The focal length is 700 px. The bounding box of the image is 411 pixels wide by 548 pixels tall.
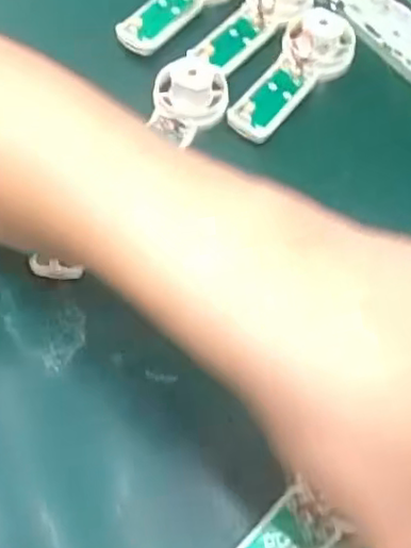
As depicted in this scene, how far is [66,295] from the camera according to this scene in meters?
0.324

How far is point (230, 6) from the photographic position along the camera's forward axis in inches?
15.95

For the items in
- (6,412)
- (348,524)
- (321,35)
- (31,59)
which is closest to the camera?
(31,59)

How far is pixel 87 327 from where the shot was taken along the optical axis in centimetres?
32.0

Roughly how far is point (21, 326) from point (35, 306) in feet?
0.034

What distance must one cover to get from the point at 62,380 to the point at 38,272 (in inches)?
1.98

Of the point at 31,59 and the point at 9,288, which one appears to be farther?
the point at 9,288

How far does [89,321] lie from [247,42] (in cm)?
19.0

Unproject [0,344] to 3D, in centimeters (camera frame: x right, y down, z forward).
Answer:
(-9.2, 3.1, 31.7)

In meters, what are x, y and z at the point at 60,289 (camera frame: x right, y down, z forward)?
(-0.067, 0.007, 0.324)

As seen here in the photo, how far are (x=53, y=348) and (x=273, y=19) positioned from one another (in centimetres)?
22.2

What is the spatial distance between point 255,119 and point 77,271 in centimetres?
12.4

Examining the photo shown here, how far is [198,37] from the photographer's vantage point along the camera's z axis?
0.396m

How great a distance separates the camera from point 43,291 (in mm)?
324

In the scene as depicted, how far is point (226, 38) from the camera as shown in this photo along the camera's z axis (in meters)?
0.396

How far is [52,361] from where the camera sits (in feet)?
1.039

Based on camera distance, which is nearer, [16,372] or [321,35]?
[16,372]

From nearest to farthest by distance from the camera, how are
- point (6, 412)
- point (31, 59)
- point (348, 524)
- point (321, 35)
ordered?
point (31, 59), point (348, 524), point (6, 412), point (321, 35)

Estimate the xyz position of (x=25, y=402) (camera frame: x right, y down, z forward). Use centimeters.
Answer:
(-7.9, 5.6, 31.2)

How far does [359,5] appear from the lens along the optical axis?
42.9cm

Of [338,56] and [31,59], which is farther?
[338,56]

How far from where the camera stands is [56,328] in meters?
0.319

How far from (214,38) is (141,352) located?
0.190 metres
